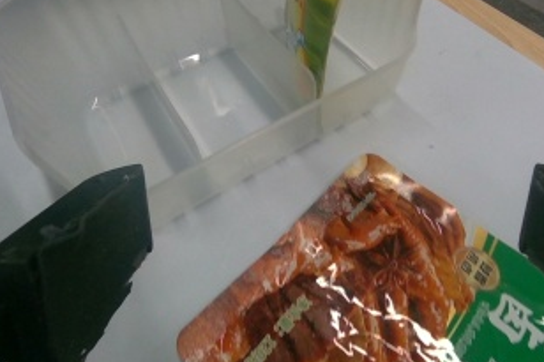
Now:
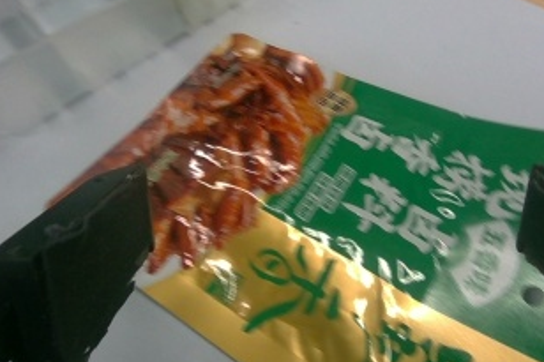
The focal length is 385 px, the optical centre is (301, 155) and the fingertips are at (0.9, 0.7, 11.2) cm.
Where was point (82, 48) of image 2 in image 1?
[225, 162]
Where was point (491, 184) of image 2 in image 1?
out of view
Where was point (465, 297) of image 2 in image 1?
out of view
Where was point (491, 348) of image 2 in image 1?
out of view
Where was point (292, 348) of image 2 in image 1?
out of view
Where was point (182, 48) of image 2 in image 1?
[311, 155]
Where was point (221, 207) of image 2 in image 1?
out of view
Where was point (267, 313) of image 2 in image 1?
out of view
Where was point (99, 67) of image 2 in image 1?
[233, 174]
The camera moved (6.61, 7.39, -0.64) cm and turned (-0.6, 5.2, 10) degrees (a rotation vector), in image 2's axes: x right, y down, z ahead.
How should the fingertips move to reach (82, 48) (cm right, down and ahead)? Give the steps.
In image 1: (225, 162)
Lens distortion: small
Without the rotation = (225, 162) rotated by (0.6, -5.2, -10) degrees = (190, 175)
Shift in y = 175 - 48 = 127 px
Pixels from centre = 175 - 155 = 20 px
Depth = (focal length · move down - pixels from centre · move ahead) / shift = (385 · 7.39 - 20 · (-0.64)) / 127 = (2845.15 - (-12.8)) / 127 = 2857.95 / 127 = 22.5 cm
Right of the camera = (x - centre x) · depth / focal length = (82 - 301) · 22.5 / 385 = -12.8 cm
Down from the camera = (y - centre y) · depth / focal length = (48 - 155) · 22.5 / 385 = -6.3 cm
From the fingertips = (right, down, depth) - fingertips = (-12.8, -6.3, 22.5) - (0.9, 0.7, 11.2) = (-13.7, -7.0, 11.3) cm
Would the fingertips close on that exact spot? no
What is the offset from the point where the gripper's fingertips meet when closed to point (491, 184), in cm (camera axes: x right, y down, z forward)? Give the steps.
In image 1: out of view, so can't triangulate
Depth ≈ 18.4 cm
Right of the camera = (x - centre x) · depth / focal length = (491 - 301) · 18.4 / 385 = 9.1 cm
Down from the camera = (y - centre y) · depth / focal length = (184 - 155) · 18.4 / 385 = 1.4 cm
From the fingertips = (right, down, depth) - fingertips = (9.1, 1.4, 18.4) - (0.9, 0.7, 11.2) = (8.2, 0.7, 7.2) cm
Would the fingertips close on that exact spot? no
